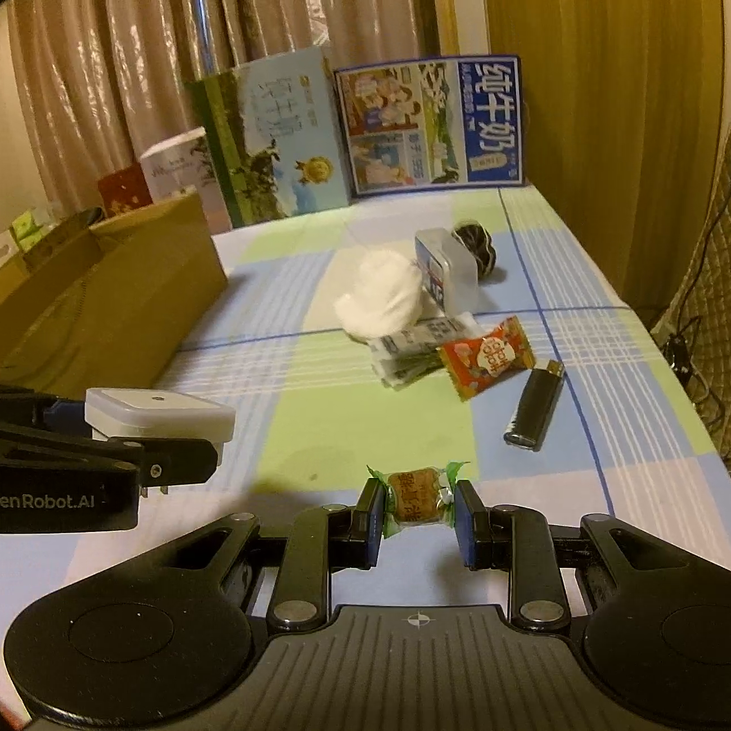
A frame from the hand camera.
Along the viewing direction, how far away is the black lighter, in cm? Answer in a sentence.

It's roughly 26 centimetres from the lens.

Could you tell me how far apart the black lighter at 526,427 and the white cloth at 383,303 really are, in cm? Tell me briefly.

16 centimetres or so.

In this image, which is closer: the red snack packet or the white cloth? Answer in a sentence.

The red snack packet is in front.

